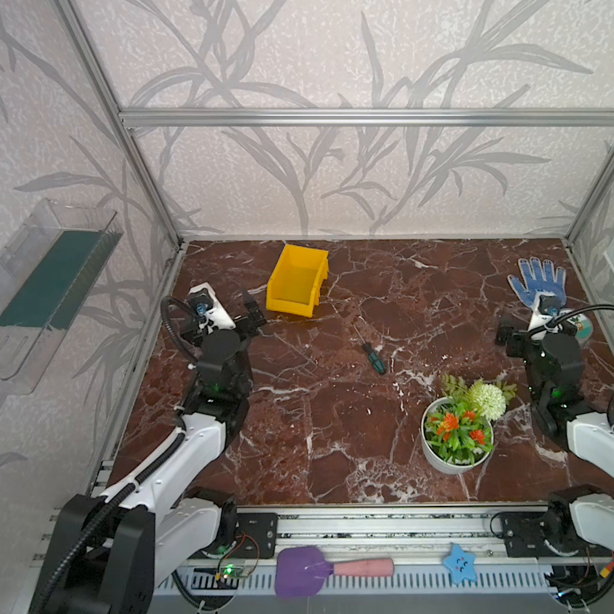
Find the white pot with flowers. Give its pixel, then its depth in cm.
(456, 428), 68.9 cm
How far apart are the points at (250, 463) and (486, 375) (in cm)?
54.7
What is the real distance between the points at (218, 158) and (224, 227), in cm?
24.6
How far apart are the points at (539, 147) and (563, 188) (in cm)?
16.4
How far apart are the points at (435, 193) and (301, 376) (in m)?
0.613
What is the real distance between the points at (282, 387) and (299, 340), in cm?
12.4
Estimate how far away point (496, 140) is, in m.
1.045
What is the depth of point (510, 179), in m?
1.131
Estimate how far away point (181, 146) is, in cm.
104.1
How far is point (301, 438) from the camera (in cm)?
87.0
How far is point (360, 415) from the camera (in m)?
0.904
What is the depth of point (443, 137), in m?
1.034
